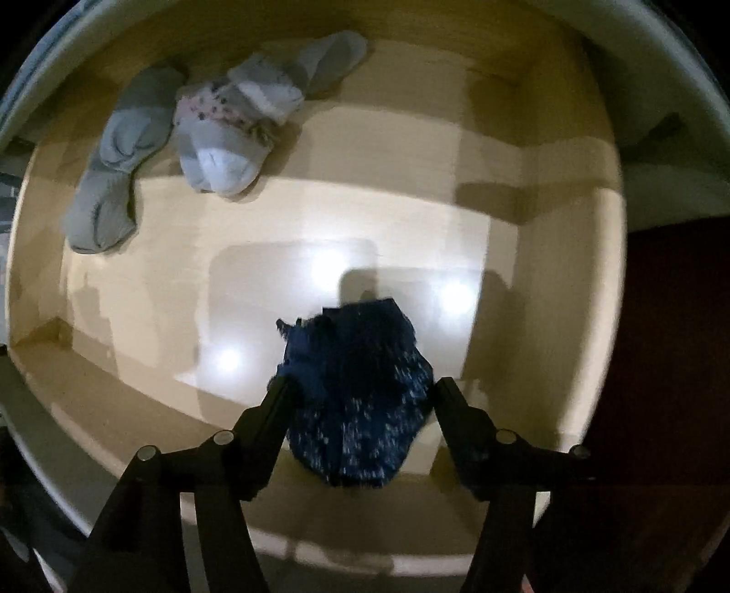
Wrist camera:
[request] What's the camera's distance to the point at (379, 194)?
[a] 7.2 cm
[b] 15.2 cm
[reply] b
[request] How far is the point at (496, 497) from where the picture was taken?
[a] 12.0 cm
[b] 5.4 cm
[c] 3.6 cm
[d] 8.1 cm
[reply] b
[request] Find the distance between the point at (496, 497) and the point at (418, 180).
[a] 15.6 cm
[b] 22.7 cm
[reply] a
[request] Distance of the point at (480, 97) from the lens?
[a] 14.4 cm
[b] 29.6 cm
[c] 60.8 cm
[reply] a
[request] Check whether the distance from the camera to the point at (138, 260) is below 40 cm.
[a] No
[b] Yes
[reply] b
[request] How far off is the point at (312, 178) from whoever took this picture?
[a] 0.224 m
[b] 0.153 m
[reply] b
